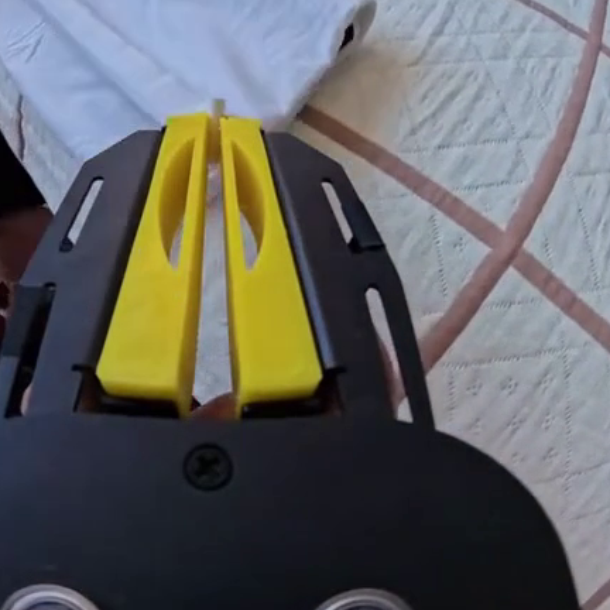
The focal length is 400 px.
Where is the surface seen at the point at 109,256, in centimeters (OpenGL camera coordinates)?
(-3.9, 0.8, -7.4)

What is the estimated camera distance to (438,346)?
204mm

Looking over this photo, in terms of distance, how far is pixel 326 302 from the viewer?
0.08 m

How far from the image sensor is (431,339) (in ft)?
0.67

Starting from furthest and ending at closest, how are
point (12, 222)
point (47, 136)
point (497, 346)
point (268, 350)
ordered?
point (12, 222), point (47, 136), point (497, 346), point (268, 350)

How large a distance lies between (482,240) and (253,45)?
0.19 metres

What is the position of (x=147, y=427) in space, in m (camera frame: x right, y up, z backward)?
(-0.021, -0.019, -0.055)

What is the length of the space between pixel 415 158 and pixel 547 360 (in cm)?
13.3

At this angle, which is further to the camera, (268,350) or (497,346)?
(497,346)

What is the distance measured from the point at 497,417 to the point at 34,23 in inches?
19.26

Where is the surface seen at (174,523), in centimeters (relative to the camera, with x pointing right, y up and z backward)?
(-1.5, -3.0, -4.9)

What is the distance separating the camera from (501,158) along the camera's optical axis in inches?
8.48

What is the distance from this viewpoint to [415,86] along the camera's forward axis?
0.742 ft

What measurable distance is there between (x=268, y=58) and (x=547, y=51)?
0.21 m

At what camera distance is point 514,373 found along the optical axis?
0.649ft

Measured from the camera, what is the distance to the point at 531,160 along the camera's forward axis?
0.21 meters

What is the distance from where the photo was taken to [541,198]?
210 mm

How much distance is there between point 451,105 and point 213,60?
0.16m

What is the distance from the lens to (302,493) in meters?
0.06

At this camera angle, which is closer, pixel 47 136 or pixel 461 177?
pixel 461 177

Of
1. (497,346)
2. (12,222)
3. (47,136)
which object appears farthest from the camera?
(12,222)

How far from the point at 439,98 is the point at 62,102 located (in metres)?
0.28
